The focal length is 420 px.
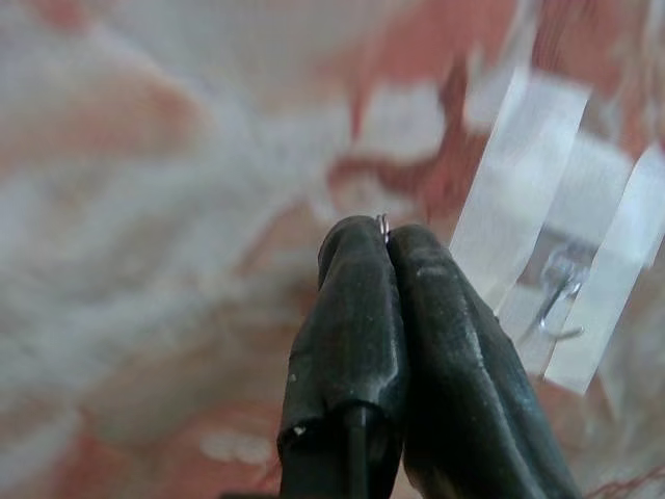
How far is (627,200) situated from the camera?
160 millimetres

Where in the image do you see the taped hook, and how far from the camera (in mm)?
[554, 301], 162 mm

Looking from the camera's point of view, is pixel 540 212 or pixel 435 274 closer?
pixel 435 274

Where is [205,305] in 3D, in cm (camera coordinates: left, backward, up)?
(3.7, -12.3, -1.8)

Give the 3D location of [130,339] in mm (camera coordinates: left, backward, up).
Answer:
(57, -119, -27)

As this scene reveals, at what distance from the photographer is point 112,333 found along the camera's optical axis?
11.7 cm

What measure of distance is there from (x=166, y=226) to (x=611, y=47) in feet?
0.548

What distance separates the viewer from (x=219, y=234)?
0.398 ft

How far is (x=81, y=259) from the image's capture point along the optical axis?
110 millimetres

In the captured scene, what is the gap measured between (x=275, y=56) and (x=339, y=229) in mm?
62

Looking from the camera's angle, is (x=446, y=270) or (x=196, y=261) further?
(x=196, y=261)

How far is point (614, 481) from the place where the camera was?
212mm

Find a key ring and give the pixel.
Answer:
[382, 222]

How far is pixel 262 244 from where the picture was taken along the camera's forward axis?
126mm

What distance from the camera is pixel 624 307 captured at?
0.173 meters

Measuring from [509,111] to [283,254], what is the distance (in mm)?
93

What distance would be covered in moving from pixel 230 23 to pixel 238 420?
11.7 centimetres

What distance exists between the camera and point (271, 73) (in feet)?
0.387

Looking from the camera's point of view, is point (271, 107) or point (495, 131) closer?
point (271, 107)
